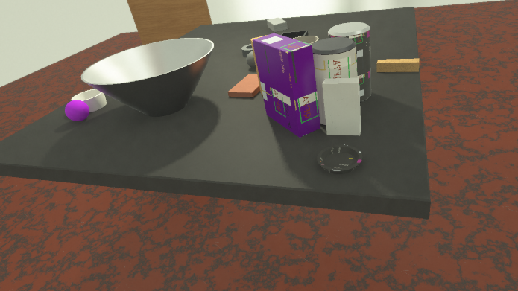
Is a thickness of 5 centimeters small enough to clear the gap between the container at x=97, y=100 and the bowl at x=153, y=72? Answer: yes
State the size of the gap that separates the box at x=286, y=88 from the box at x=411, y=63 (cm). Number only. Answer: 21
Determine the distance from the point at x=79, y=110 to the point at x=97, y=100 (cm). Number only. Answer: 6
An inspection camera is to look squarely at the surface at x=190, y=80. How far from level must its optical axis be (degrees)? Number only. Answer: 38
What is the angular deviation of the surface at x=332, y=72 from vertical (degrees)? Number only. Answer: 0
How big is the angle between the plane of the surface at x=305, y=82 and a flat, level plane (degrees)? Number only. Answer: 90
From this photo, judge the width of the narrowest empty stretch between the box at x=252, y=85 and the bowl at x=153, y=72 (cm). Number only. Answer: 6
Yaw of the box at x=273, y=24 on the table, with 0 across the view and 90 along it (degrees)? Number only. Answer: 76
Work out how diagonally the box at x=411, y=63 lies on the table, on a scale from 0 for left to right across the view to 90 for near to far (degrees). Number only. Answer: 22
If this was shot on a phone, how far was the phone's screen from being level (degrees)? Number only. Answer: 58
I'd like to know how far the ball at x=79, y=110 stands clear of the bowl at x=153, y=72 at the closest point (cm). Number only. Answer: 7
